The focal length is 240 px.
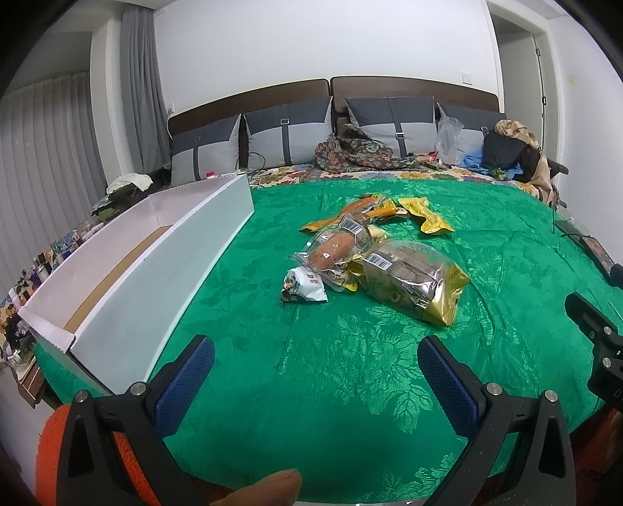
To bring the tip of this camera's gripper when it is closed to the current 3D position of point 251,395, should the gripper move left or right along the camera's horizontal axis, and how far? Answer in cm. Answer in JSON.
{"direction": "left", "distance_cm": 5.4}

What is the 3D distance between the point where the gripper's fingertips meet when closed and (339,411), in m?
0.086

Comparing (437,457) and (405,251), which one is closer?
(437,457)

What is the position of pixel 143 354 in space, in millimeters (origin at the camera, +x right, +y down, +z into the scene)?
(-181, 91, 193)

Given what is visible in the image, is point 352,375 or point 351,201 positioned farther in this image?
point 351,201

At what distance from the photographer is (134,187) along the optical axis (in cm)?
120.4

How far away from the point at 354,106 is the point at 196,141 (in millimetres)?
1047

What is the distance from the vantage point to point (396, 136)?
118.4 centimetres

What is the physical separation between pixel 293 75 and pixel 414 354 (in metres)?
1.718

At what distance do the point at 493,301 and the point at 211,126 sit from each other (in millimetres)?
1741

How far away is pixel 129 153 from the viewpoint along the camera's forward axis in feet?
4.139

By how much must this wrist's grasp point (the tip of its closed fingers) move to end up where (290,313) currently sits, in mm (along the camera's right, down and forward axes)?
(-26, 15, 131)

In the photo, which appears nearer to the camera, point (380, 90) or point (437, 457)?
point (437, 457)

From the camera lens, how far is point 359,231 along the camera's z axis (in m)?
0.300

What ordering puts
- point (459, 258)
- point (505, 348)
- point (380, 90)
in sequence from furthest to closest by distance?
point (380, 90) > point (459, 258) > point (505, 348)

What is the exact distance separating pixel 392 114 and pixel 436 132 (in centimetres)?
29.1

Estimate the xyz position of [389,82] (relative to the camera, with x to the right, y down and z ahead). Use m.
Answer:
(0.477, -1.188, 1.141)

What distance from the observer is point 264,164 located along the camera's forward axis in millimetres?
1324

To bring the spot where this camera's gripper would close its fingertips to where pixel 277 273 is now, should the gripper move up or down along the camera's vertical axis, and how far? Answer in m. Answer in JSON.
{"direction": "up", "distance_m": 0.028}

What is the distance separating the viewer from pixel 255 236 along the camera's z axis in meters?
0.434

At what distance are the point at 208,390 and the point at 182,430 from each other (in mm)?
49

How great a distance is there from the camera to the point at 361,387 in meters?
0.179

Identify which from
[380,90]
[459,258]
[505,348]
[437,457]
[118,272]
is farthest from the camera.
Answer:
[380,90]

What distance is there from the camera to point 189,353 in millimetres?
84

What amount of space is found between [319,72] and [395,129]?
2.139ft

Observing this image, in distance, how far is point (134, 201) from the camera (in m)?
1.242

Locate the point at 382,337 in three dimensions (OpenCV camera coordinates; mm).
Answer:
(66, 67, 219)
